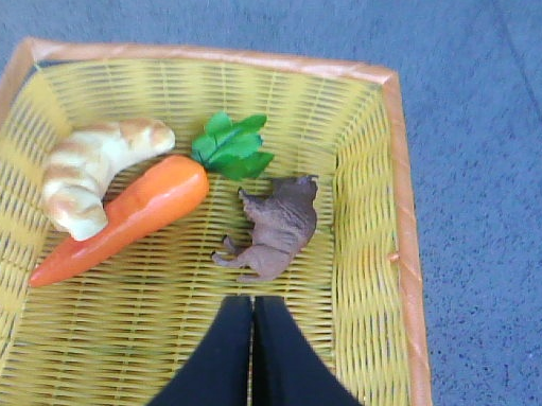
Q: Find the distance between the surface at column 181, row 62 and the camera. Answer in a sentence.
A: Its depth is about 39.0 cm.
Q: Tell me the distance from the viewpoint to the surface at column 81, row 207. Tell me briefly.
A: Around 32.9 cm.
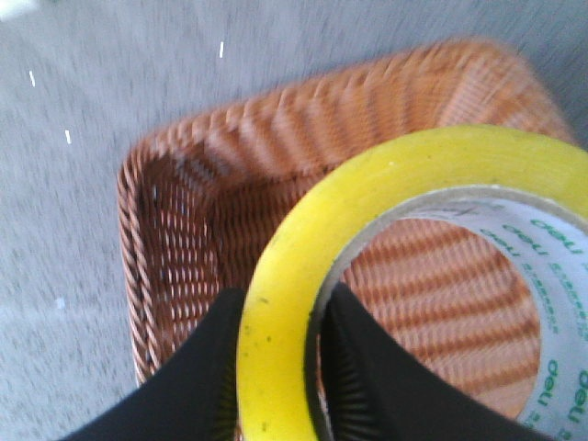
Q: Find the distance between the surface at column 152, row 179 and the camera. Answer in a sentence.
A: Its depth is about 28.9 cm.
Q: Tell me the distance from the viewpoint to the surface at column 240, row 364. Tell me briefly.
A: Around 9.1 cm.
